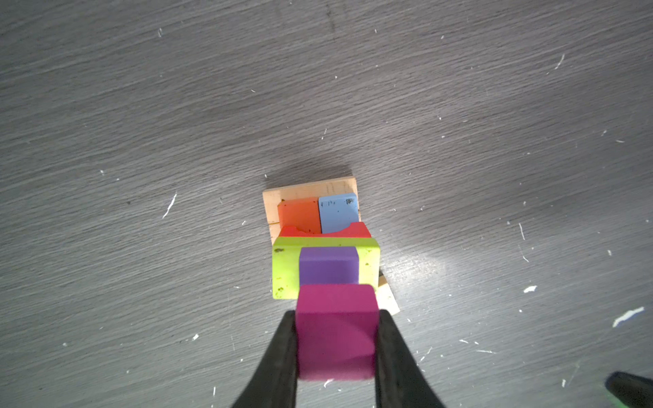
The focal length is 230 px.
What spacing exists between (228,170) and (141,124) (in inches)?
2.87

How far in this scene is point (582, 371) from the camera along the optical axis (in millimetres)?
238

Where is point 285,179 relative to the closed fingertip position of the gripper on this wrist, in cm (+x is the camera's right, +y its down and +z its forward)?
(-3.9, -6.4, 9.9)

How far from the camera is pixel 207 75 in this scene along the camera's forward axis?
0.177 metres

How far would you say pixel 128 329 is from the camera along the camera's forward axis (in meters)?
0.207

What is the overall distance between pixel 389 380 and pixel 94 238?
0.253 meters

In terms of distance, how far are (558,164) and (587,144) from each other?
0.029m

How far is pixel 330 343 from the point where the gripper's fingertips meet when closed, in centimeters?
1.2

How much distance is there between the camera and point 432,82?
186 millimetres

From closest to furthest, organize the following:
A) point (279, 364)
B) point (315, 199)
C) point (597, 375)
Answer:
point (279, 364) → point (315, 199) → point (597, 375)

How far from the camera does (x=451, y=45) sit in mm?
183

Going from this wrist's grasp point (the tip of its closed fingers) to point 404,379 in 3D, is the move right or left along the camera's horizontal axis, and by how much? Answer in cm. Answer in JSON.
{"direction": "right", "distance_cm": 2.0}

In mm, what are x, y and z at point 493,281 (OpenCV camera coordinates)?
(152, 76, 217)

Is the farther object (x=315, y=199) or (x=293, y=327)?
(x=315, y=199)

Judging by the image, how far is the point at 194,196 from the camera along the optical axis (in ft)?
0.627

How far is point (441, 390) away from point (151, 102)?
364mm

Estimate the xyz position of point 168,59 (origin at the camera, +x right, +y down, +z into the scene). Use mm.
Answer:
(-126, -97, 174)

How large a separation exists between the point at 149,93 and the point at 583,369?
47.6 centimetres

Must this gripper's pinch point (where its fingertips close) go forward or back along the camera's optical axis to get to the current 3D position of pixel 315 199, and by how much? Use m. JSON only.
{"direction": "forward", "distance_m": 0.078}

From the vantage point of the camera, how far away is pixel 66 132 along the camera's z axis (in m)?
0.178

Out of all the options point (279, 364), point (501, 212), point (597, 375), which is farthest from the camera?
point (597, 375)

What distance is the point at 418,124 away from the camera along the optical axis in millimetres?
191

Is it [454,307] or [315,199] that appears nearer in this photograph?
[315,199]

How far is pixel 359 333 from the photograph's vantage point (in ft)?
0.267

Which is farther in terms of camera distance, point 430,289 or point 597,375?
point 597,375

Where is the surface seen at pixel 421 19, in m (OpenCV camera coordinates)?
(0.069, -0.129, 0.179)

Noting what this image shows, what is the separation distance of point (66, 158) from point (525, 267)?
0.406 meters
